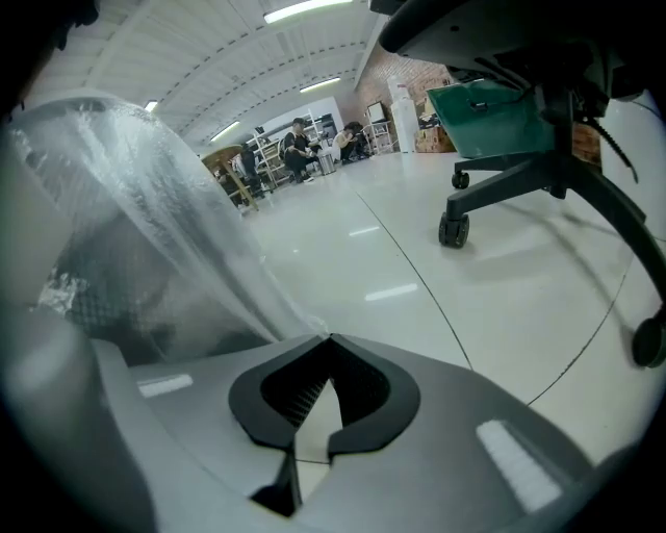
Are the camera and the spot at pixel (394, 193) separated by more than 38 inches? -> No.
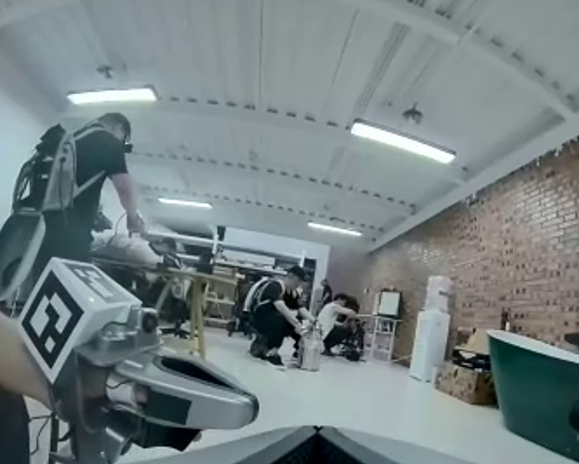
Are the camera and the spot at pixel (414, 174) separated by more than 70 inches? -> Yes.
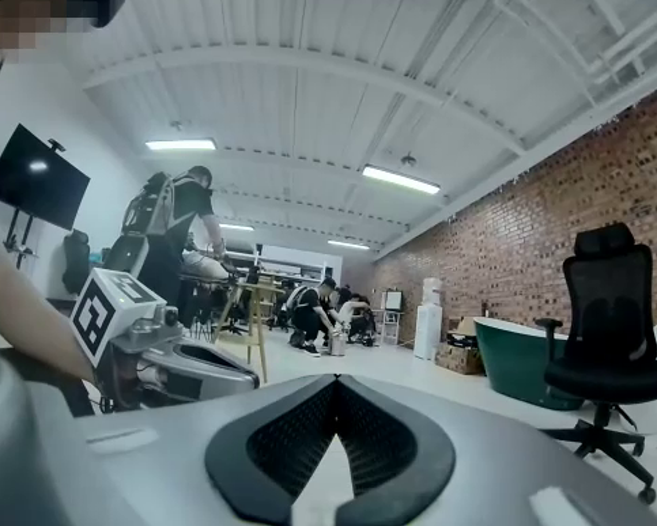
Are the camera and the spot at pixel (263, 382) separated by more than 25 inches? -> Yes.
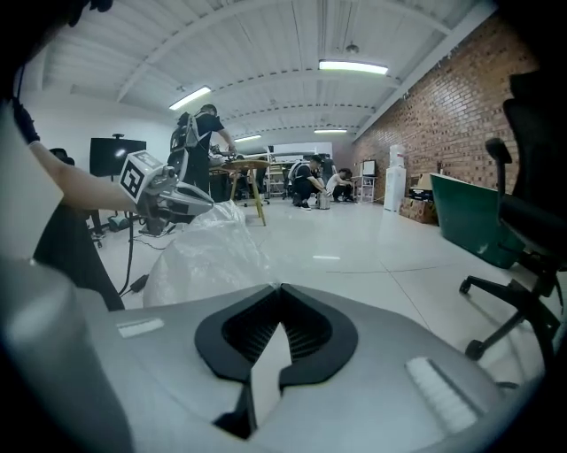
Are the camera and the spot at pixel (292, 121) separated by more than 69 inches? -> Yes.
